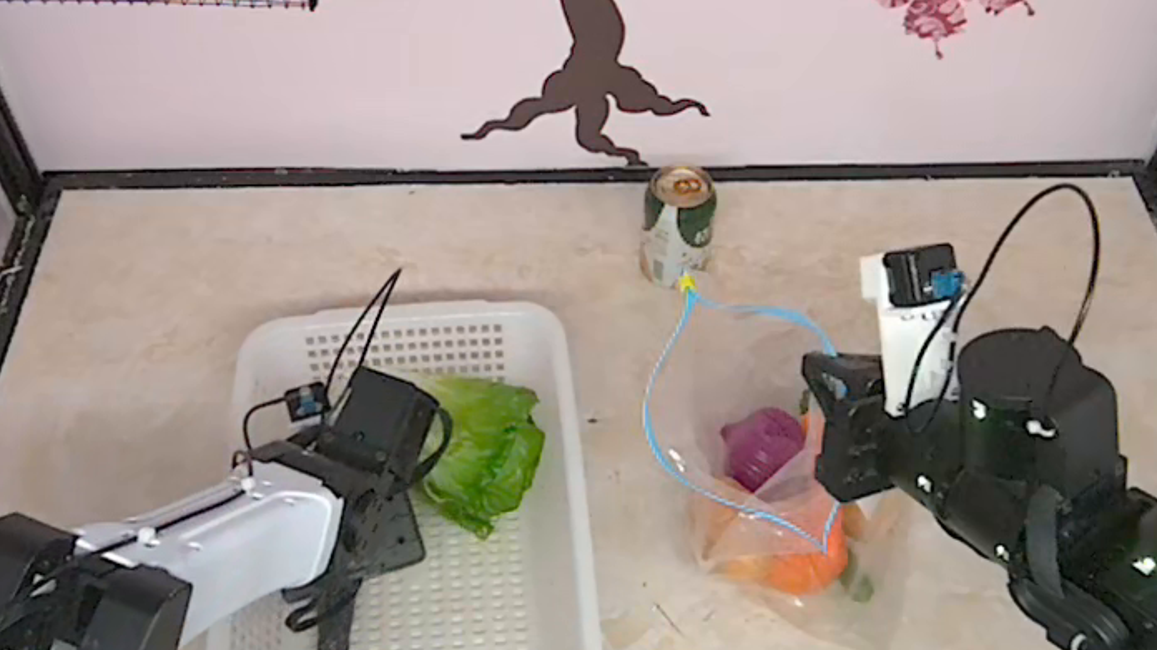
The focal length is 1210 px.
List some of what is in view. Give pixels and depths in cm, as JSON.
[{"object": "green beverage can", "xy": [689, 188], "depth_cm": 107.5}]
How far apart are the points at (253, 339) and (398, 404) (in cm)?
25.8
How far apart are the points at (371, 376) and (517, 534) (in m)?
0.25
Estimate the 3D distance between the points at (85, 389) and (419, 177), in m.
0.39
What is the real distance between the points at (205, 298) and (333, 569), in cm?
51.2
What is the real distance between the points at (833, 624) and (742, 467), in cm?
14.1
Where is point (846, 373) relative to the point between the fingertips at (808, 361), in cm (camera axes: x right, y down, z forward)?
0.9, 0.3, -6.4
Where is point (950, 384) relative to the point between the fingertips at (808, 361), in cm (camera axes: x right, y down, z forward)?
6.2, 0.8, -8.6
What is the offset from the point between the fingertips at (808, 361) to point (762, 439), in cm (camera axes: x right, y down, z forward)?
-0.4, 6.9, 14.7
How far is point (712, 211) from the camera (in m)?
1.08
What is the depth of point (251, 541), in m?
0.60
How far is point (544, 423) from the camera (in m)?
0.96
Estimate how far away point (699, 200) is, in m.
1.07
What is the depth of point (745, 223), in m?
1.21
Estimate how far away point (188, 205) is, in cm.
123.8
